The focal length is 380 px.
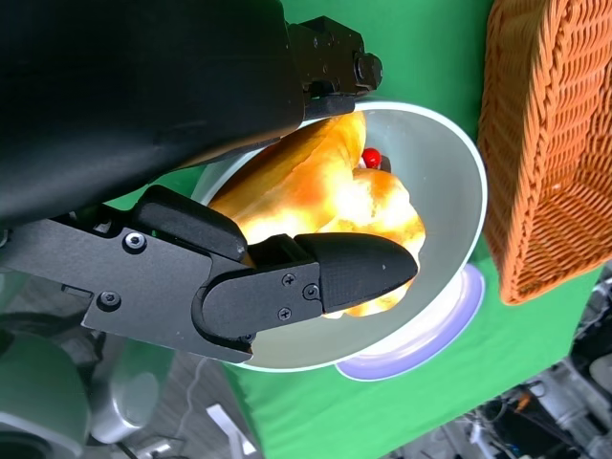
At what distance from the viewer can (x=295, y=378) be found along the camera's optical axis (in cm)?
45.4

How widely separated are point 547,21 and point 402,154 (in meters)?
0.105

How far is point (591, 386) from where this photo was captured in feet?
5.209

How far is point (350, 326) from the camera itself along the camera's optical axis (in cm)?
32.1

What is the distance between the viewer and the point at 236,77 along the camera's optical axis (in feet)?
0.279

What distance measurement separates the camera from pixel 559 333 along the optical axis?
26.59 inches

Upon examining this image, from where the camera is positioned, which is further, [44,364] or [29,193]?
[44,364]

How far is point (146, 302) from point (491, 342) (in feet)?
2.038

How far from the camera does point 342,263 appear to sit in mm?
120

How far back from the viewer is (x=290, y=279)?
0.111 meters

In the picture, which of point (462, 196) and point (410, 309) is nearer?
point (462, 196)

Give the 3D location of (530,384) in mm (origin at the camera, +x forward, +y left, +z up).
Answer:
(2335, -1374, -974)

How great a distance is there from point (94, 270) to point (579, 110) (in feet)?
1.329

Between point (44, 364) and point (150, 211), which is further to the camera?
point (44, 364)

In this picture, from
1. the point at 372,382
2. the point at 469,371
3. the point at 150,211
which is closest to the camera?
the point at 150,211

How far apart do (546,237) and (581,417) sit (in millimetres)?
2437

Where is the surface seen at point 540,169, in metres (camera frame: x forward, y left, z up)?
(0.248, -0.153, 0.040)

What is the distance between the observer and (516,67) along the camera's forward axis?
0.235 metres

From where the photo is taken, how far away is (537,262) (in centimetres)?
37.2

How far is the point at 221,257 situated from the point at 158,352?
45.5 centimetres

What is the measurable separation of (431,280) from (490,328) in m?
0.350

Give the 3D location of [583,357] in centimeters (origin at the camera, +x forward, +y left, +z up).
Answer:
(162.4, -119.2, -55.6)

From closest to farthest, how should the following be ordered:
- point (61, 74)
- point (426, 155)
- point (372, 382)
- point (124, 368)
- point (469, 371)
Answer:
point (61, 74)
point (426, 155)
point (124, 368)
point (372, 382)
point (469, 371)
